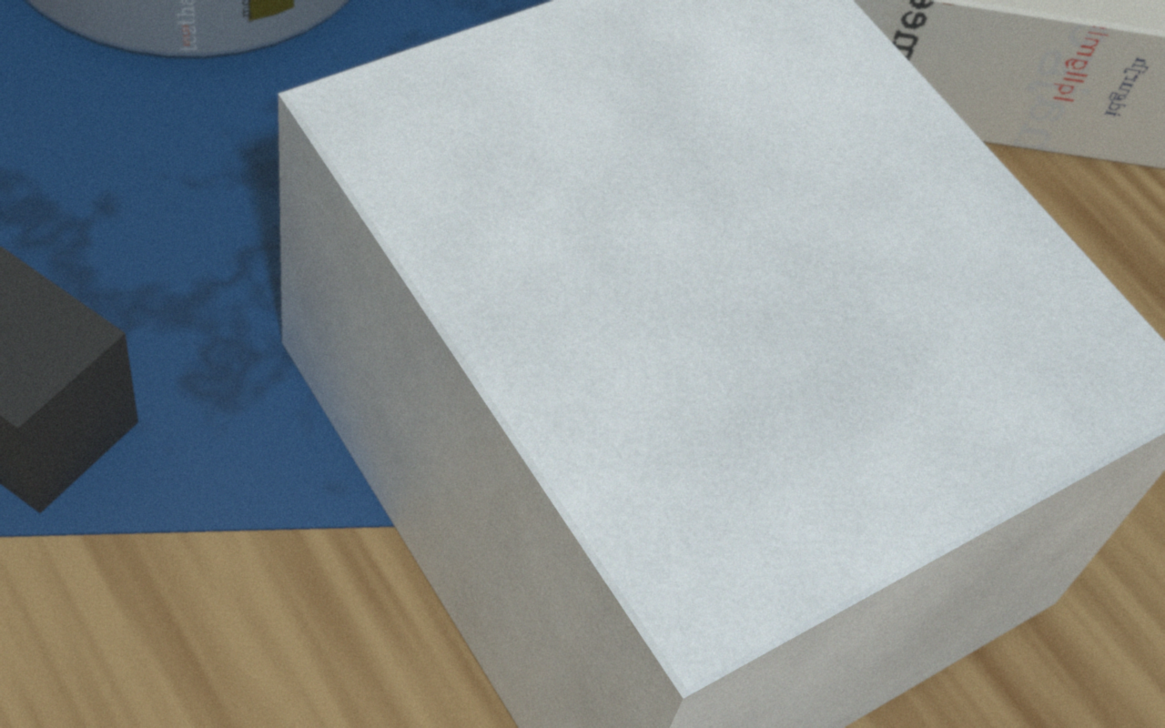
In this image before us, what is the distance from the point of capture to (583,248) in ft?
0.819

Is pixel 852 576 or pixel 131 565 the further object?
pixel 131 565

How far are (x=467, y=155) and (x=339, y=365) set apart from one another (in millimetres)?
51

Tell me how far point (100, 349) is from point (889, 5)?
6.66 inches

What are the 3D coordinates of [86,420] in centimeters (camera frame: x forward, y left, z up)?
(28.4, 8.4, -1.0)

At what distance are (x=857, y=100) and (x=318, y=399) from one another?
110 mm

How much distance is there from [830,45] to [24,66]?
168mm

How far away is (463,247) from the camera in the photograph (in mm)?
247

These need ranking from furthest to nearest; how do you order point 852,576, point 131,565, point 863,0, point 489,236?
point 863,0
point 131,565
point 489,236
point 852,576

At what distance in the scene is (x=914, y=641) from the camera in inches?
10.35

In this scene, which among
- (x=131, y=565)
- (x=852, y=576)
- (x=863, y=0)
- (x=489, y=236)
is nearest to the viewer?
(x=852, y=576)

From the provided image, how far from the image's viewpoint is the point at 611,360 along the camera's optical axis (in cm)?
23.9

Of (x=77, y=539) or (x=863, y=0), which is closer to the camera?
(x=77, y=539)

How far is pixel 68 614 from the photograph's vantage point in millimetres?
280

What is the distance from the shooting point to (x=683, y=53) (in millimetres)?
276

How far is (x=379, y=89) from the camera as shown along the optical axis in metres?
0.262

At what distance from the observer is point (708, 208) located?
0.257 metres

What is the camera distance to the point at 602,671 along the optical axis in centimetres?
23.3

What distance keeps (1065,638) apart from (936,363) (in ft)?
0.274

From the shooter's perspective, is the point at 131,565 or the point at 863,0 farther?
the point at 863,0

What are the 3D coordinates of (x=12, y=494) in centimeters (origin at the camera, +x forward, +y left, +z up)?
(29.0, 9.8, -2.2)

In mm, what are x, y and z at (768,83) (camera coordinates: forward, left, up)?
(274, -30, 46)

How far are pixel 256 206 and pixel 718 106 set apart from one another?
0.352 feet
